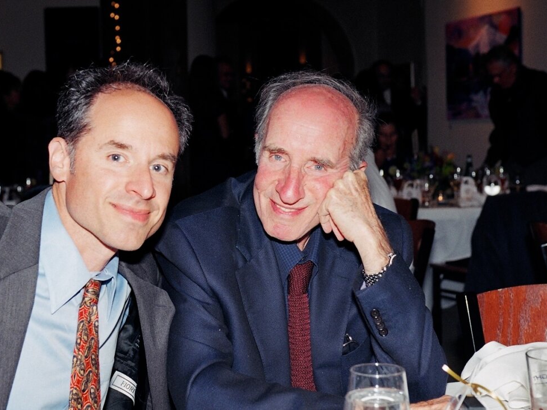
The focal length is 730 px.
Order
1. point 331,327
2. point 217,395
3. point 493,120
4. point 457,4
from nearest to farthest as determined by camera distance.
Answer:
point 217,395 → point 331,327 → point 493,120 → point 457,4

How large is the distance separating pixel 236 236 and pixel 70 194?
0.43 meters

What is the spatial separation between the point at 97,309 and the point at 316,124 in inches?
27.3

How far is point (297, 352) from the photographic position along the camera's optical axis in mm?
1781

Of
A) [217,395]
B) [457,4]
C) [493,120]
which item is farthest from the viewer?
[457,4]

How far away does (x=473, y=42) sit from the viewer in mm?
8785

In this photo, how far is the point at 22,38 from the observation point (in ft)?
30.3

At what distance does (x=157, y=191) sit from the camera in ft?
5.28

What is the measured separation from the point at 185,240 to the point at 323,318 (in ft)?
1.28

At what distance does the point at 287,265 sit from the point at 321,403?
540mm

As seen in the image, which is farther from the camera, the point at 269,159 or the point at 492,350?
the point at 269,159

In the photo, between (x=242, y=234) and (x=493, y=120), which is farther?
(x=493, y=120)

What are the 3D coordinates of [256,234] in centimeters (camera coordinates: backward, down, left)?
(-182, 8, 4)

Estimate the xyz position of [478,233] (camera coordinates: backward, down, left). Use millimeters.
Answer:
(-4204, 162, -1174)

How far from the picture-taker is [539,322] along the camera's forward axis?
6.20 feet

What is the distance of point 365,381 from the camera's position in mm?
1084

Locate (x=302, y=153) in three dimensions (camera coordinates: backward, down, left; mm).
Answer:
(-1794, -128, -72)

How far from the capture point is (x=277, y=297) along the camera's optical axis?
1763 millimetres

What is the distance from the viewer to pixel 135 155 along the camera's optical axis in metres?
1.58

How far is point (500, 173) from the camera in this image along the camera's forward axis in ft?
18.1

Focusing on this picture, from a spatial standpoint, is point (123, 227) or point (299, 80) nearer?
point (123, 227)

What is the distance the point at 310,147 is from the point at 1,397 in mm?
901

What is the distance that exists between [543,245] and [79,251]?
1.64m
